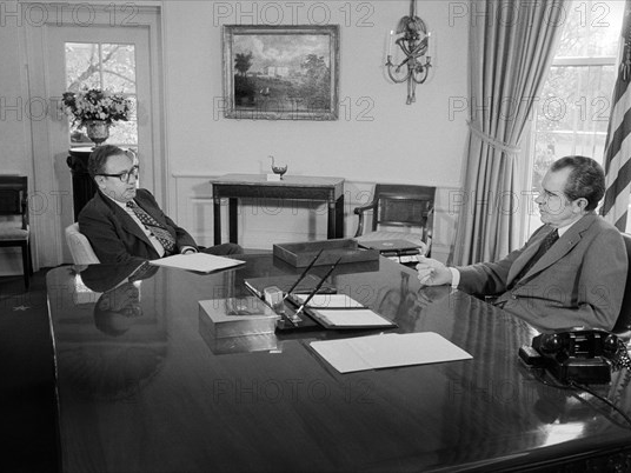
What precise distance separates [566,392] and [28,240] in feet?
17.1

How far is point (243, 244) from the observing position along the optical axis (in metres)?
6.85

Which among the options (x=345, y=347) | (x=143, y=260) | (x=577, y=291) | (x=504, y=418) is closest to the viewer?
(x=504, y=418)

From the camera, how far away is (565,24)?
17.5 ft

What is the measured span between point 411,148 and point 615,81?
1897 mm

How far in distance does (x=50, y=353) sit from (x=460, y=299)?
2.70 m

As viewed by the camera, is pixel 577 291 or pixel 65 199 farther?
pixel 65 199

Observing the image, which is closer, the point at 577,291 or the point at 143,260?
the point at 577,291

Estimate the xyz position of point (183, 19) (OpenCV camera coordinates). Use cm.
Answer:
(-121, -198, 634)

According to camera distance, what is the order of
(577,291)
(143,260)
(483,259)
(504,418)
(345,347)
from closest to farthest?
(504,418) < (345,347) < (577,291) < (143,260) < (483,259)

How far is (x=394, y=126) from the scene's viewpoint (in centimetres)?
628

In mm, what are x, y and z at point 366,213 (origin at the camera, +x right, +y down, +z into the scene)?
(482, -216, 6504)

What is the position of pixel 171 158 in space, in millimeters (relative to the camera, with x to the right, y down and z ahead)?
(-1363, -740, 6577)

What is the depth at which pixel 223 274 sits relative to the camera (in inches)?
113

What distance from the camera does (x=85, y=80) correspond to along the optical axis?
20.9 feet

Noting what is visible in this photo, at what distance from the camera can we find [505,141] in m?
5.71

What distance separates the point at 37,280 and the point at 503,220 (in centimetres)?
402

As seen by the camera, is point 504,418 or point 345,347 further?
point 345,347

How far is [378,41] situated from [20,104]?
3.16 meters

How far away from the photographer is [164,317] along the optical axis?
7.27ft

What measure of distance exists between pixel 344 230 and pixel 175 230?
106 inches

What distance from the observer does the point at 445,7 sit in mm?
5988

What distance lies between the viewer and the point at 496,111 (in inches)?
225
